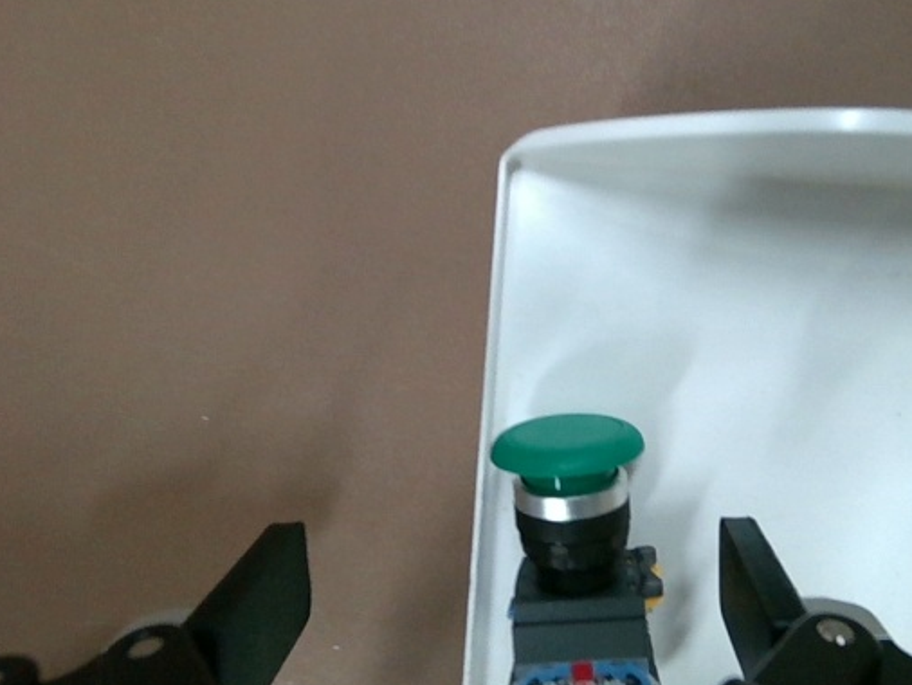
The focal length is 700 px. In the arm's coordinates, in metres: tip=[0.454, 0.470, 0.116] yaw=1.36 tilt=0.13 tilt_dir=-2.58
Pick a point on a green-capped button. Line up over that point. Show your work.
Green-capped button: at (565, 455)
Where the gripper would land: (513, 532)
Error right in the picture ≈ 0.012 m
Error up in the picture ≈ 0.019 m
Picture right, in the arm's axes = (cos(yaw), sin(yaw)) = (cos(1.36), sin(1.36)) = (0.209, 0.978)
Picture up, in the arm's axes = (-sin(yaw), cos(yaw)) = (-0.978, 0.209)
Move = error right × picture right + error up × picture up = 0.012 × (0.209, 0.978) + 0.019 × (-0.978, 0.209) = (-0.016, 0.016) m
Target = tip + move = (0.454, 0.470) + (-0.016, 0.016) = (0.438, 0.486) m
Length of the move = √((-0.016)² + 0.016²) = 0.023 m
Lined up before moving (within 0.02 m)? 0.023 ≥ 0.02, so no
